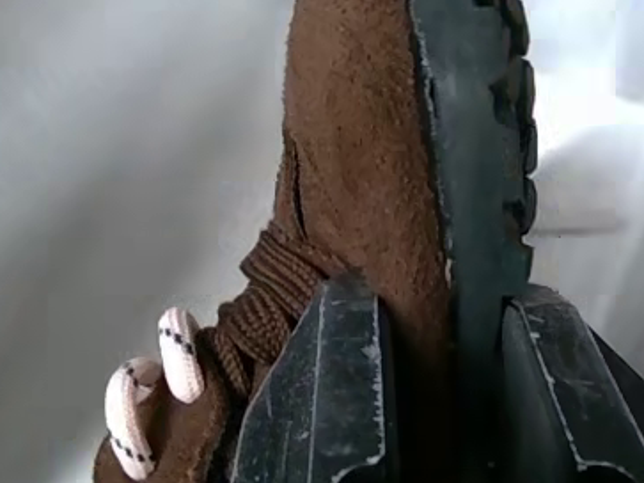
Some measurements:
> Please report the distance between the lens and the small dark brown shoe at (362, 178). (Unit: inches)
3.7
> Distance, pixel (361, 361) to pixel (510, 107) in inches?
1.6
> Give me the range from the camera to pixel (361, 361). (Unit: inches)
2.9
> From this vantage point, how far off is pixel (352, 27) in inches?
3.9
